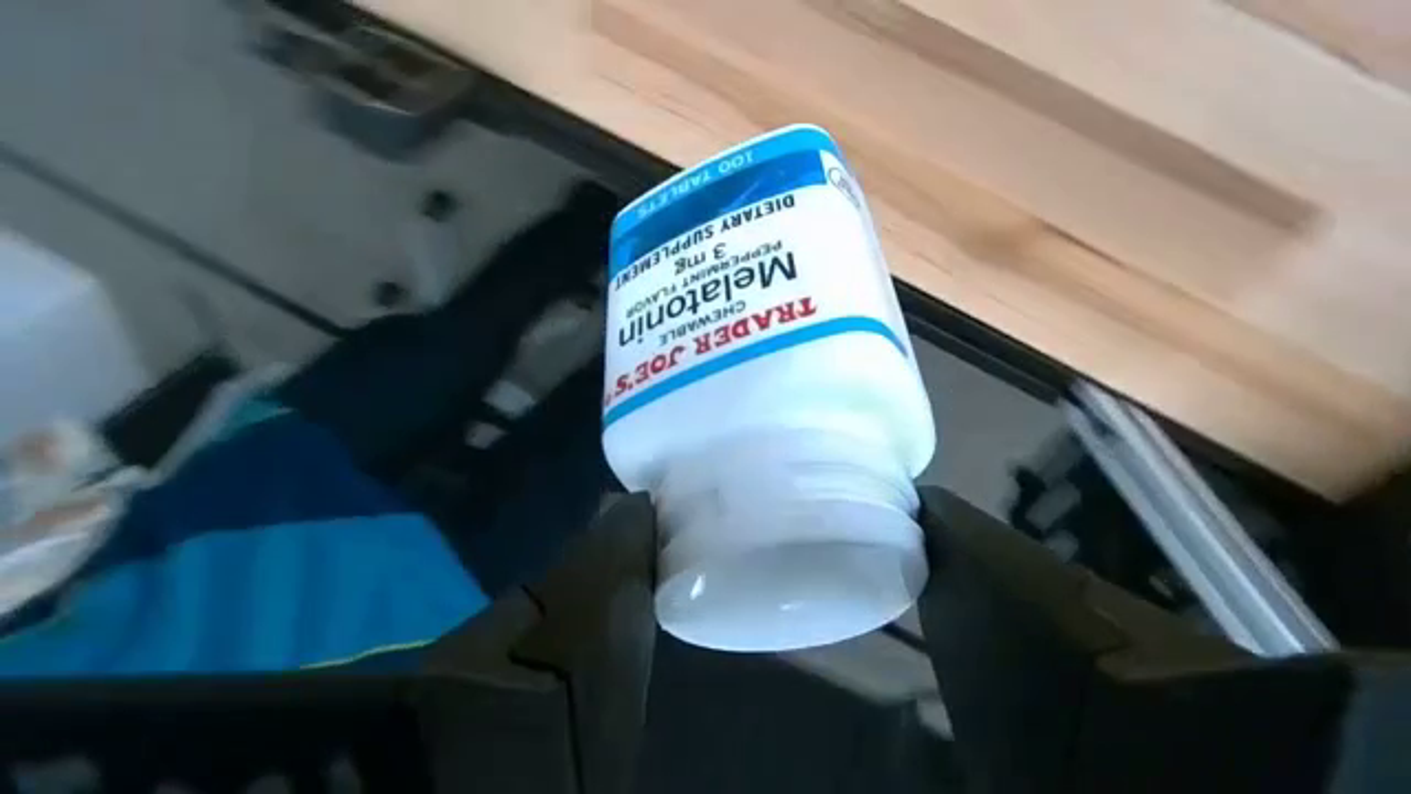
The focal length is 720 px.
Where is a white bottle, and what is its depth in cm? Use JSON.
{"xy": [766, 409], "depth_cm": 10.0}
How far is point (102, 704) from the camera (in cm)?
3.4
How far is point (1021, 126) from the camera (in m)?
0.242
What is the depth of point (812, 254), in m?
0.110
